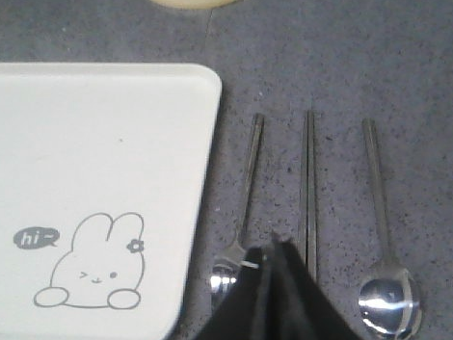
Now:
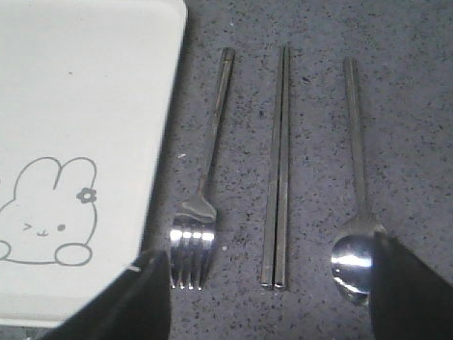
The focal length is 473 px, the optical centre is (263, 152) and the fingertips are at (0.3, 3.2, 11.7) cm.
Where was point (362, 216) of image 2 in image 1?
[387, 260]
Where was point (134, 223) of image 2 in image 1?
[178, 270]
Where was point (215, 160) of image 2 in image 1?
[248, 212]
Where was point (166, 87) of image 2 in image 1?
[204, 149]
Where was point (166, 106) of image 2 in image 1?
[204, 166]
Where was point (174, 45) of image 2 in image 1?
[211, 113]
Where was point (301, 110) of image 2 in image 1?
[325, 165]
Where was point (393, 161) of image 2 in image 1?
[413, 210]
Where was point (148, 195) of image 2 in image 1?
[191, 244]
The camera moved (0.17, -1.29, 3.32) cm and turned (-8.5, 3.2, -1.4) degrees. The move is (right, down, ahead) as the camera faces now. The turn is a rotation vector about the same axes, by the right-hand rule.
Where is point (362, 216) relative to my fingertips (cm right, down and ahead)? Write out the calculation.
In image 1: (387, 260)
Lens distortion: small
Corrected for the turn = (387, 260) rotated by (8.5, -3.2, 1.4) degrees = (355, 190)
Disparity in y = 190 - 216 = -26 px
Pixels from centre = 190 - 152 = 38 px
Depth = (focal length * move down - pixels from centre * move ahead) / disparity = (473 * (-1.29) - 38 * 3.32) / (-26) = (-610.17 - 126.16) / (-26) = -736.33 / (-26) = 28.3 cm
Right of the camera = (x - centre x) * depth / focal length = (362 - 263) * 28.3 / 473 = 5.9 cm
Down from the camera = (y - centre y) * depth / focal length = (216 - 152) * 28.3 / 473 = 3.8 cm
Offset = (right, down, depth) - fingertips = (5.9, 3.8, 28.3) - (0.3, 3.2, 11.7) = (5.6, 0.6, 16.6) cm
Between the fingers? no
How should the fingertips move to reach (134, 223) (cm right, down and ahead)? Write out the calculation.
In image 1: (178, 270)
Lens distortion: small
Corrected for the turn = (178, 270) rotated by (8.5, -3.2, 1.4) degrees = (151, 196)
Disparity in y = 196 - 223 = -27 px
Pixels from centre = 196 - 152 = 44 px
Depth = (focal length * move down - pixels from centre * move ahead) / disparity = (473 * (-1.29) - 44 * 3.32) / (-27) = (-610.17 - 146.08) / (-27) = -756.25 / (-27) = 28.0 cm
Right of the camera = (x - centre x) * depth / focal length = (134 - 263) * 28.0 / 473 = -7.6 cm
Down from the camera = (y - centre y) * depth / focal length = (223 - 152) * 28.0 / 473 = 4.2 cm
Offset = (right, down, depth) - fingertips = (-7.6, 4.2, 28.0) - (0.3, 3.2, 11.7) = (-7.9, 1.0, 16.3) cm
Between the fingers? no
